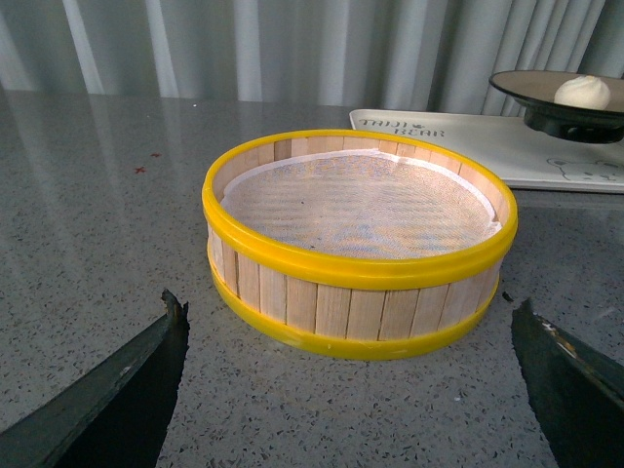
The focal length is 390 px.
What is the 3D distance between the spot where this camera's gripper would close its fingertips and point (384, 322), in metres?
0.112

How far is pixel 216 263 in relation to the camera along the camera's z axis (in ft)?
0.823

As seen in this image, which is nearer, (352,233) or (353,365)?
(353,365)

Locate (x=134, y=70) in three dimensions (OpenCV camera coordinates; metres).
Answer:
(-0.323, -0.309, 0.704)

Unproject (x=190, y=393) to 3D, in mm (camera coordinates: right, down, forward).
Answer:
(-62, 78, 198)

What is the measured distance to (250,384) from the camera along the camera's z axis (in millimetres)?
204

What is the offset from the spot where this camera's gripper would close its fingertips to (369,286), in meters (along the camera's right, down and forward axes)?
(0.020, 0.001, 0.091)

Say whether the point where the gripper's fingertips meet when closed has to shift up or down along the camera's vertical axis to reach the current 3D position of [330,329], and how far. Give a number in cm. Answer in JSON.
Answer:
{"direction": "down", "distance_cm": 2.7}

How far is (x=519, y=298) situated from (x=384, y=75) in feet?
1.812

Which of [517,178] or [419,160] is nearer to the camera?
[419,160]

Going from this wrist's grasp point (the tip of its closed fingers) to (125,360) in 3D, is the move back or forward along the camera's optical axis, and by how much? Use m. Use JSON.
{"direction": "back", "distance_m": 0.025}

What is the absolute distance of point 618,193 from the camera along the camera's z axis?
0.448m

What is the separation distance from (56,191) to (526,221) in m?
0.469

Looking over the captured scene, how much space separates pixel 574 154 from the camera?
0.552 m

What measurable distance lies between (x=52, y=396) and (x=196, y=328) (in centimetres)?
7.8

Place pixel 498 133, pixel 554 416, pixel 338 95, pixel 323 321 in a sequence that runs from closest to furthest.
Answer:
pixel 554 416, pixel 323 321, pixel 498 133, pixel 338 95

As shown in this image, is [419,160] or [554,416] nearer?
[554,416]

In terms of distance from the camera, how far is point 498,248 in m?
0.216

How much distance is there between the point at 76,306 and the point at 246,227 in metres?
0.130

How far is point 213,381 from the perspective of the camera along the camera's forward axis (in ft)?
0.672

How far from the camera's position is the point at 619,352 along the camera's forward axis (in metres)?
0.237

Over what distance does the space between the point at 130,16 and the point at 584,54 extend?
78.5 cm

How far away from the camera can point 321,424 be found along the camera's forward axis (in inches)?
7.34

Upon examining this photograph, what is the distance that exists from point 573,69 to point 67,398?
0.842 meters

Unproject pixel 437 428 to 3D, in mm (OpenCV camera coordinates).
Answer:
(61, 91, 187)

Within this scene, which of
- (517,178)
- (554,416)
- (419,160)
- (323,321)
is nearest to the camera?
(554,416)

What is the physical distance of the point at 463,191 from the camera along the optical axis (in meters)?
0.325
